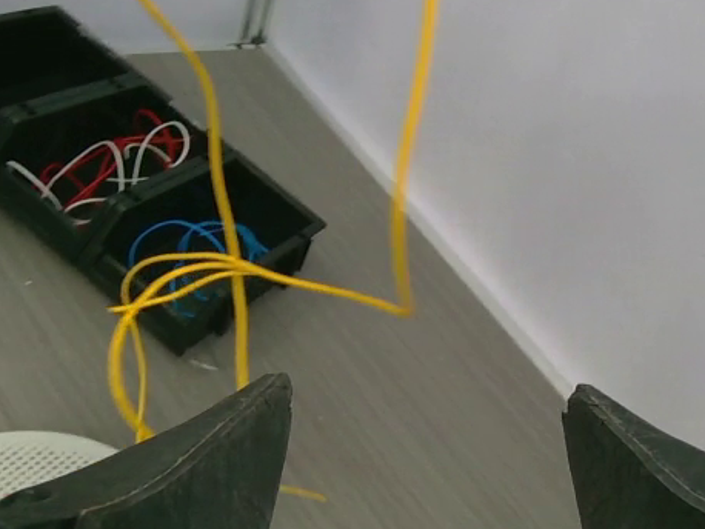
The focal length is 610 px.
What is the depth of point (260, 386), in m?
0.14
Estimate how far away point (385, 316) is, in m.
0.65
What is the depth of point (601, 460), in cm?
11.8
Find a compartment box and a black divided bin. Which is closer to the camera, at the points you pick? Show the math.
Compartment box: pixel (277, 228), depth: about 60.7 cm
Black divided bin: pixel (50, 129), depth: about 53.3 cm
Comparison: 53.3 < 60.7
Closer to the camera: black divided bin
